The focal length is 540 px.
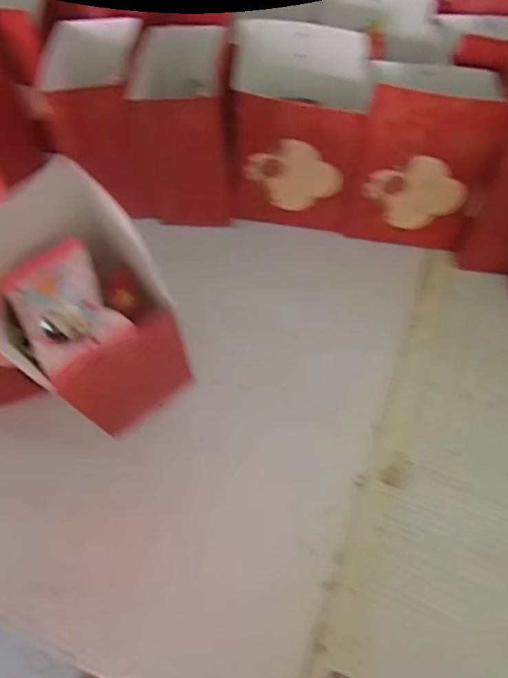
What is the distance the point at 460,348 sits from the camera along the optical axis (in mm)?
428

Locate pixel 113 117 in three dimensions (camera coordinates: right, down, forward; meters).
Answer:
(-0.107, -0.168, 0.411)

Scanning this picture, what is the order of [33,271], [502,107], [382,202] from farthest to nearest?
[382,202] > [502,107] > [33,271]

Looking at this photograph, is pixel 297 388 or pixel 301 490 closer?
pixel 301 490

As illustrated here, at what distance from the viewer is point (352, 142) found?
0.423m

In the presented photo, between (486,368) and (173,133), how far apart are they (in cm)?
30.4

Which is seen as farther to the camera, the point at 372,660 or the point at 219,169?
the point at 219,169

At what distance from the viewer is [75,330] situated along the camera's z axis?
28.9 centimetres

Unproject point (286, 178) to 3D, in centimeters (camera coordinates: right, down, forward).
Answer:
(2.8, -13.6, 45.9)

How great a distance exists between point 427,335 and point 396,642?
22.5 cm

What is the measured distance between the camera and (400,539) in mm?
350

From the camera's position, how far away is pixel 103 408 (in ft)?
0.977

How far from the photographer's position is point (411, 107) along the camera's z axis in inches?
15.35

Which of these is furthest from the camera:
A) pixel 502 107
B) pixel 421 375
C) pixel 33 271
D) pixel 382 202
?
pixel 382 202

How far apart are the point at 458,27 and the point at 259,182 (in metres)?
0.212

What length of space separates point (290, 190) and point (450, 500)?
0.913 ft

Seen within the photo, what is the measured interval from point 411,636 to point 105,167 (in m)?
0.401

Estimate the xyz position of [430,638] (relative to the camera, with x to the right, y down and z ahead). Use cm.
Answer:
(10.3, 17.4, 31.6)

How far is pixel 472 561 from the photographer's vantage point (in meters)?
0.344

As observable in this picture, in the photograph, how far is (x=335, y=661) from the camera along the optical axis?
0.313m

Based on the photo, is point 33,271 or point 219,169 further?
point 219,169

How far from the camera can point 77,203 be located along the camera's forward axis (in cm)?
30.2

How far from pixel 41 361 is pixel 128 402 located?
0.053 m
